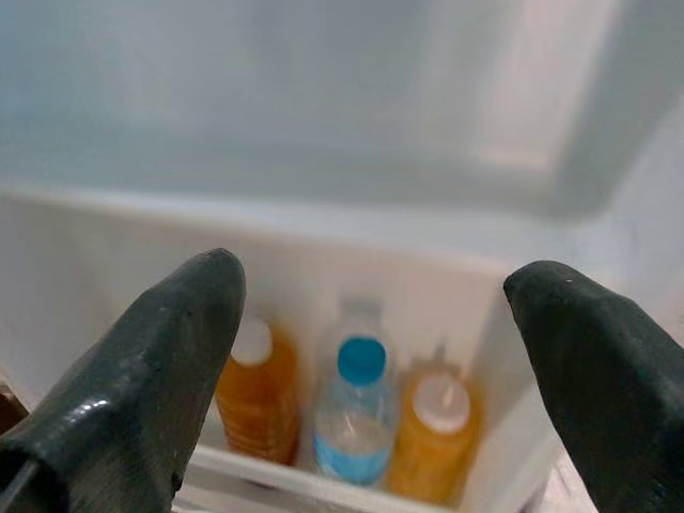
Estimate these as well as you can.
- What's the distance from my viewpoint to the spot at (627,169)? A rough figure will do. Don't use digits.
- fourteen centimetres
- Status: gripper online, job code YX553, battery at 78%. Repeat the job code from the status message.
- YX553
- How far does the white cap seen at (441,403) lie from the point of view of this shot? A rough figure will do. Don't use digits.
- twenty-nine centimetres
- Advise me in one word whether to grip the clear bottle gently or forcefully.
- Gently
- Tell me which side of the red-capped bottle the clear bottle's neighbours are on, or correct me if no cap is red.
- No cap is red.
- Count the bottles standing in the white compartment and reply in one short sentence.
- There are three bottles.
